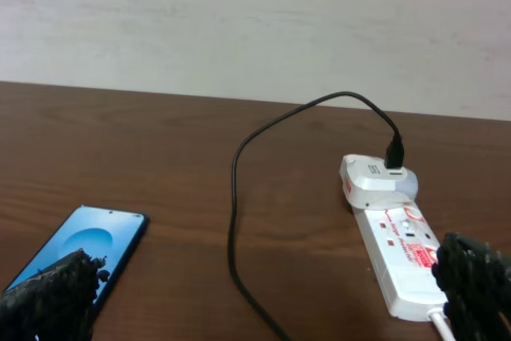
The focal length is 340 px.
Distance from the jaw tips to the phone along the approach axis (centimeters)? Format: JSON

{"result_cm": 18.3}

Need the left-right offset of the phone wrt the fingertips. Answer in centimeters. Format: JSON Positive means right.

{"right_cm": -14.4}

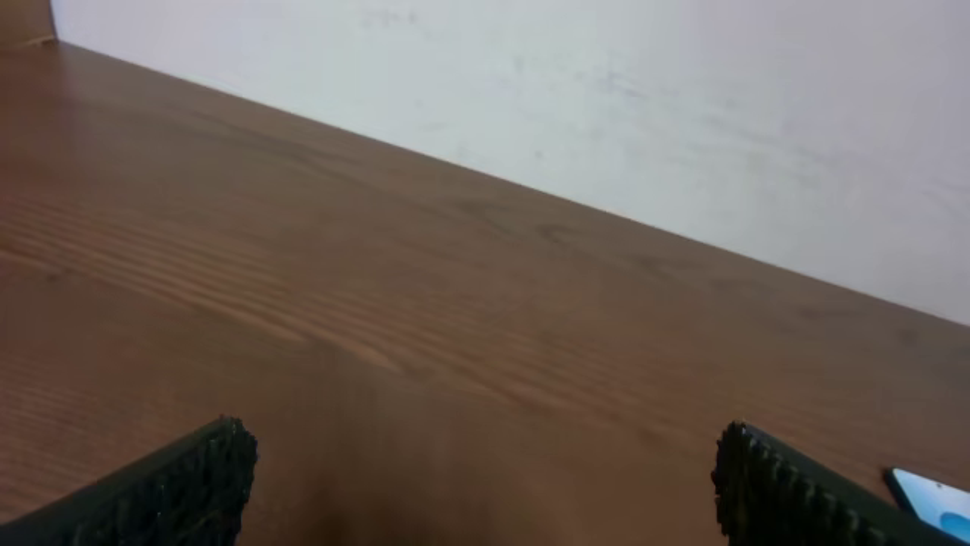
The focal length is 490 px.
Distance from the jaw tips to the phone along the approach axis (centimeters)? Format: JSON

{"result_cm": 16.7}

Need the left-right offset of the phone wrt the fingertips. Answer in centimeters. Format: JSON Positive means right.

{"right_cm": 31.5}

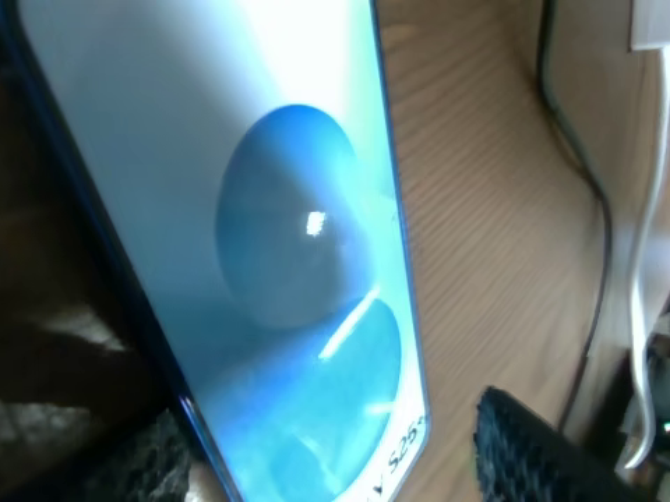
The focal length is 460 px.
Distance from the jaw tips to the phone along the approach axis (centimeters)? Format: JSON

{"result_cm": 1.1}

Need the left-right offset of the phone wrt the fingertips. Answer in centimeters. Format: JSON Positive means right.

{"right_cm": -1.5}

